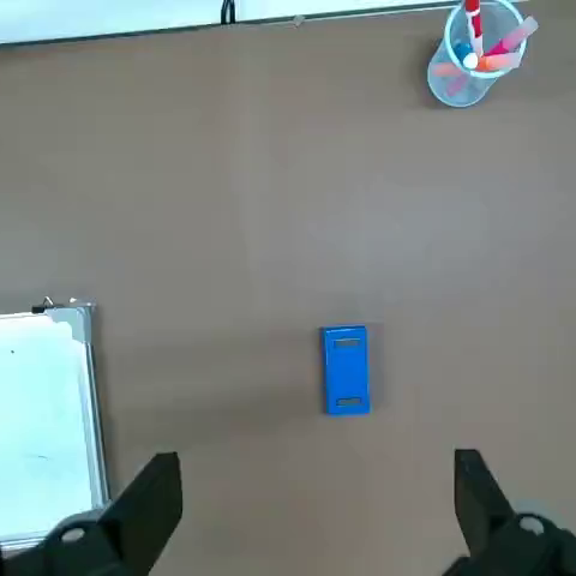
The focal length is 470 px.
**Question:** Please find the distance between the blue eraser at 343,342 and the gripper's fingertips.
**Answer:** 405 mm

